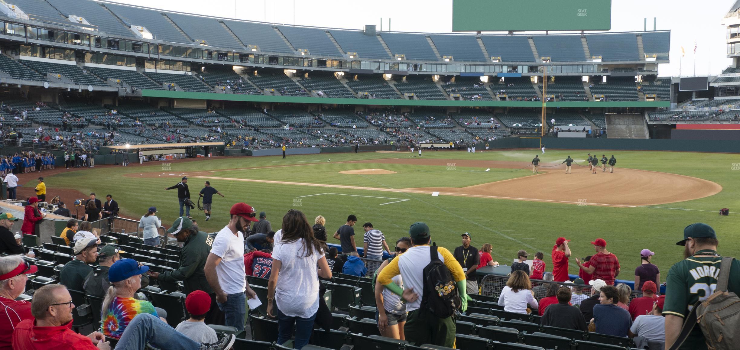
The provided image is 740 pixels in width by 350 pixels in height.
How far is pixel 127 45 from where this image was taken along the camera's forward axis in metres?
67.8

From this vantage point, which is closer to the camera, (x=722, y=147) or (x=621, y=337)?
(x=621, y=337)

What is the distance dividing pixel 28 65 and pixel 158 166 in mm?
24077

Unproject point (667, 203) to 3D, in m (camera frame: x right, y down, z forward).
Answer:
(15.12, 1.44, 25.48)

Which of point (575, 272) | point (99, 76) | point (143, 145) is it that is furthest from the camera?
point (99, 76)

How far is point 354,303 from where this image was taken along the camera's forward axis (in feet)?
28.3

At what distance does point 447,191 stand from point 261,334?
24986 millimetres

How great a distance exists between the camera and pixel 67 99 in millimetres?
62594

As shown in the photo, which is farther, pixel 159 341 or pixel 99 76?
pixel 99 76

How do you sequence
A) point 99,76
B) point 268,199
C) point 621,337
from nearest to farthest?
point 621,337
point 268,199
point 99,76

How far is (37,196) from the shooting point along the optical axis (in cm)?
2339

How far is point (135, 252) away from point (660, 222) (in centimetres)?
1931

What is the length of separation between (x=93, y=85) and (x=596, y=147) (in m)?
66.0

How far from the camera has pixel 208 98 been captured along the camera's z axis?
236 feet

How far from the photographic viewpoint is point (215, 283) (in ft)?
19.7

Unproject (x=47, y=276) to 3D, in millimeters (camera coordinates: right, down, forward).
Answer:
(-5740, 1802, 8930)

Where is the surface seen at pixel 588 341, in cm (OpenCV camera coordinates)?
(289, 221, 664)

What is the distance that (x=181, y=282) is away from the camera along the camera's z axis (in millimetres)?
8570

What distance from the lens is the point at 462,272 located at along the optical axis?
5.36 meters

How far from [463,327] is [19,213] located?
56.4 feet

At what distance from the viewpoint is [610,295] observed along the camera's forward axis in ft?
23.9

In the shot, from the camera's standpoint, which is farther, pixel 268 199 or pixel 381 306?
pixel 268 199

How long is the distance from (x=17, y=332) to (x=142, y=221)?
11156 millimetres
